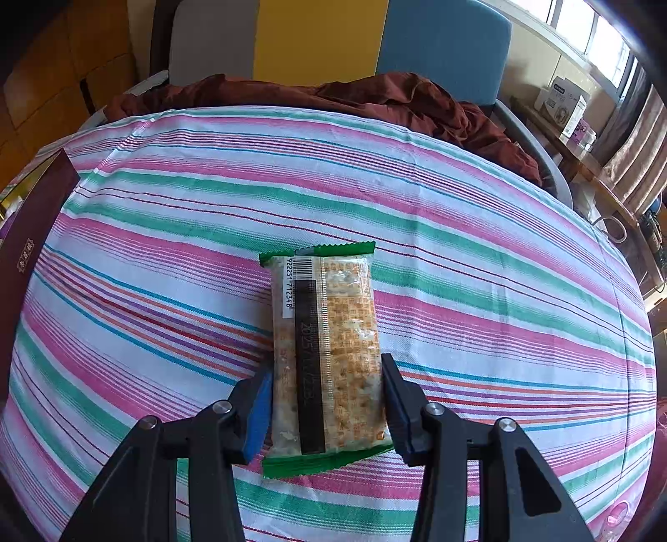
**Question:** Estimate the camera's range to the cracker packet at (327, 355).
A) 8 inches
B) 4 inches
**Answer:** B

**Question:** Is the spot at (290, 151) less than 17 inches out from the lens?
A) No
B) Yes
**Answer:** B

**Question:** How far is the spot at (167, 141) from me, looking through this camera?
A) 17 inches
B) 8 inches
**Answer:** B

**Question:** From where this photo was taken, how far away is the spot at (312, 249)?
A) 8 inches
B) 5 inches
C) 11 inches
D) 17 inches
**Answer:** B

**Question:** The spot at (274, 286) and the spot at (162, 151): which of them is farther from the lens?
A) the spot at (274, 286)
B) the spot at (162, 151)
**Answer:** B

**Question:** What's the distance between the cracker packet at (327, 355) and the spot at (167, 141)?
A) 19 inches
B) 34 inches
C) 60 inches
D) 11 inches
**Answer:** D

**Question:** Checking: how far is the spot at (312, 249) from the spot at (477, 186)?
A) 3 inches
B) 11 inches
C) 8 inches
D) 5 inches
**Answer:** C

**Question:** How far is the spot at (346, 141) from me, looking through this camera?
A) 8 inches
B) 15 inches
**Answer:** A

